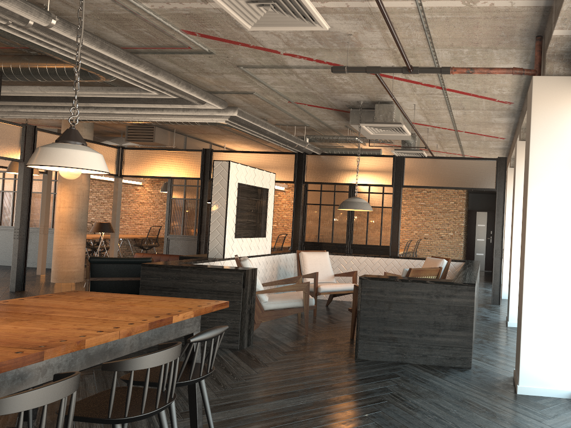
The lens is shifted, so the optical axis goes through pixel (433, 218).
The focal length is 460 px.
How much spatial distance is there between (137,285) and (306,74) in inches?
141

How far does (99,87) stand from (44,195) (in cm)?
627

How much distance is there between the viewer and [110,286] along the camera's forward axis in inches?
236

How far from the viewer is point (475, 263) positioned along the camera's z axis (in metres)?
7.31

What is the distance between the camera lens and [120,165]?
957 centimetres

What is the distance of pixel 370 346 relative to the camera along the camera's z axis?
15.2 feet

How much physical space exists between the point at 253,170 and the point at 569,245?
4793 mm

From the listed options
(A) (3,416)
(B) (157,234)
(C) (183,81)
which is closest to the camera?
(A) (3,416)

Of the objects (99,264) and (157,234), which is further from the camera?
(157,234)

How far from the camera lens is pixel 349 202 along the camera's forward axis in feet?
20.9

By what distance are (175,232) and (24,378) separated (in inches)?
384

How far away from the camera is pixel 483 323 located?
6758 mm

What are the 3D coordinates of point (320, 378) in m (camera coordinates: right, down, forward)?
(-0.96, 1.38, 4.00)

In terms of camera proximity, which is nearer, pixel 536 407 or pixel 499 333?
pixel 536 407

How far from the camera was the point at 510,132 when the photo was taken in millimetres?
8124

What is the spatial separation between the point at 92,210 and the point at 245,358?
1391cm

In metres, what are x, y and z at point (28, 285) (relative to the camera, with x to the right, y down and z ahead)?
(-7.17, 1.19, 8.23)

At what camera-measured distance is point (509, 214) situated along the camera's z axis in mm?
9432

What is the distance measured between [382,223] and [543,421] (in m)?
7.08

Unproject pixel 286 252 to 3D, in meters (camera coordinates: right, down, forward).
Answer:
(-2.52, 0.58, 7.99)

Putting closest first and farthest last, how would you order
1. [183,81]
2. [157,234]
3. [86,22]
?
[86,22] < [183,81] < [157,234]

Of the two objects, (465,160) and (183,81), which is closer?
(183,81)

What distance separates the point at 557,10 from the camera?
132 inches
